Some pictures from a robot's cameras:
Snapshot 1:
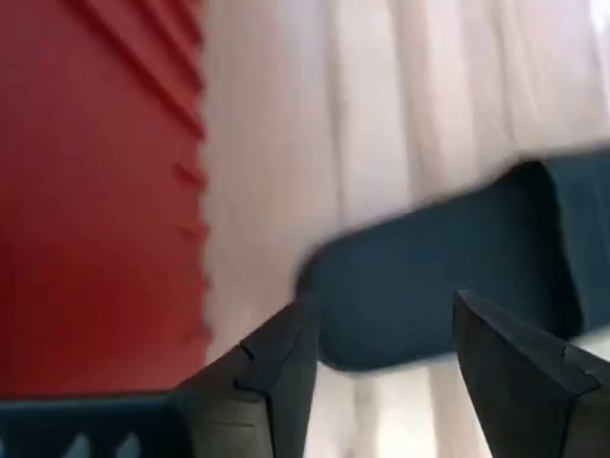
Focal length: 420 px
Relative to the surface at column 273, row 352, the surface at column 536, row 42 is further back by 19.7 centimetres.
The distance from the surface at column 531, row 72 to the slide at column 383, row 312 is 19.0 centimetres.
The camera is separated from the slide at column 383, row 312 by 23.3 centimetres.
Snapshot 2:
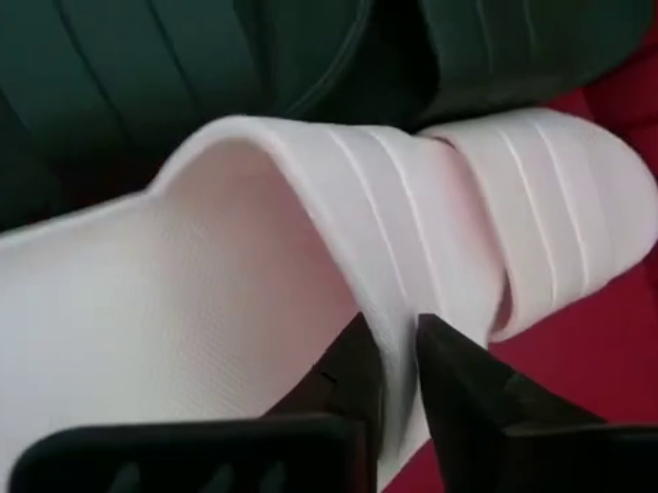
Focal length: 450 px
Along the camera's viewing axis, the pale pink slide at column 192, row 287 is 13.0 centimetres out.
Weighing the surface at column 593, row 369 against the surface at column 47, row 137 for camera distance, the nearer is the surface at column 47, row 137.
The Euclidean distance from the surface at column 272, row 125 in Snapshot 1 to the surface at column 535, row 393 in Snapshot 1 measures 23.4 centimetres.
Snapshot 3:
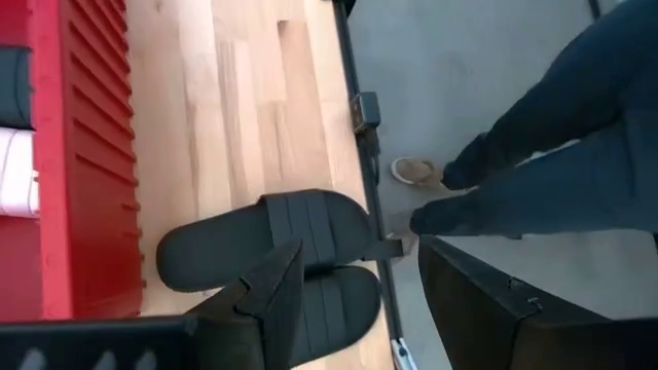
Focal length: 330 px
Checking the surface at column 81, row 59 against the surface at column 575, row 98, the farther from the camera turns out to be the surface at column 575, row 98.
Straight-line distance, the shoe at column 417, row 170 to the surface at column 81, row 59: 117.4 centimetres.
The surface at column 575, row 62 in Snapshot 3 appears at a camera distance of 60.6 centimetres.
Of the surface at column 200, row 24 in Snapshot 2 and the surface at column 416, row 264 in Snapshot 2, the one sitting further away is the surface at column 200, row 24 in Snapshot 2.
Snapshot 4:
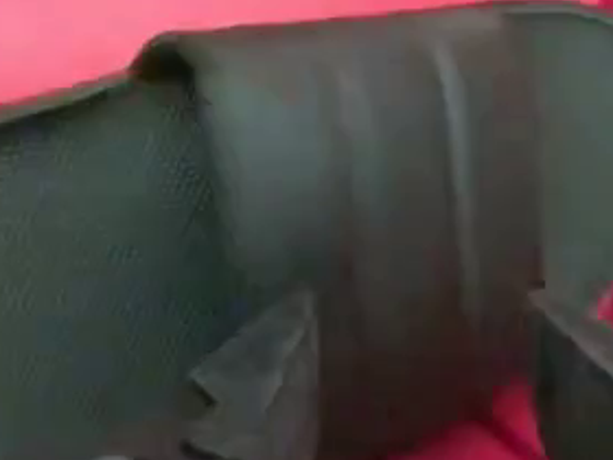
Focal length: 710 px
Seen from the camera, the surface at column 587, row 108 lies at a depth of 16.6 centimetres.
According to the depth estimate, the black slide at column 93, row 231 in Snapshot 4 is 13.4 centimetres from the camera.
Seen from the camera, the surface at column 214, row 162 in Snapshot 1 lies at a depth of 26.8 centimetres.
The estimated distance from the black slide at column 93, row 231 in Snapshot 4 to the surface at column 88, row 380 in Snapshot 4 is 2.9 centimetres.
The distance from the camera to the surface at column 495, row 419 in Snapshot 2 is 5.9 centimetres.
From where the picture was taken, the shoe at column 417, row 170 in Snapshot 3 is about 131.6 centimetres away.
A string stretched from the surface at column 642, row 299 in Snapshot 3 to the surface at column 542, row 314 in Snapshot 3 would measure 201.6 centimetres.
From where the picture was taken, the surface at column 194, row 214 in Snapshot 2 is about 12.7 centimetres away.
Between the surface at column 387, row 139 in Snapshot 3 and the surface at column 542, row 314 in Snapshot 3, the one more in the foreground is the surface at column 542, row 314 in Snapshot 3.
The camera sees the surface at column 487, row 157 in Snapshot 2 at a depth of 15.2 centimetres.
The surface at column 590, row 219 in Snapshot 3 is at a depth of 64.4 centimetres.
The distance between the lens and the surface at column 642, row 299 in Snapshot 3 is 147.7 centimetres.
